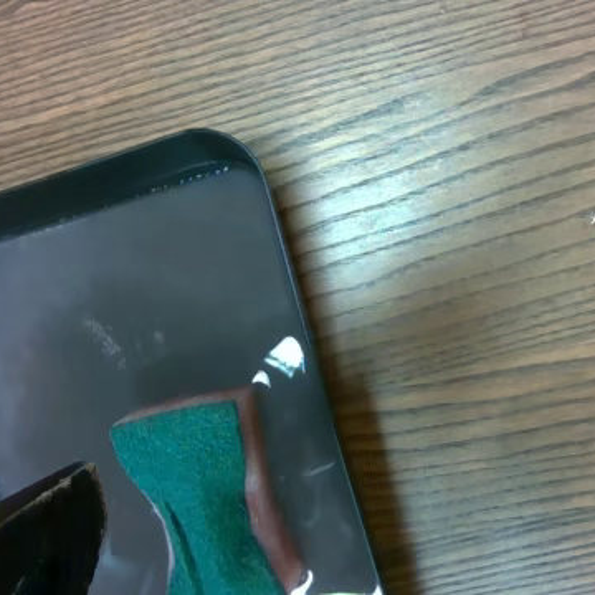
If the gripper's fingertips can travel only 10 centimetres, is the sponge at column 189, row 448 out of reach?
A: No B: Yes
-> B
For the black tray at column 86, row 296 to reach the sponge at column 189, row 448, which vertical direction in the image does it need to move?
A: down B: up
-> A
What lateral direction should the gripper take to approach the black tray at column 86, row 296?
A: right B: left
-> B
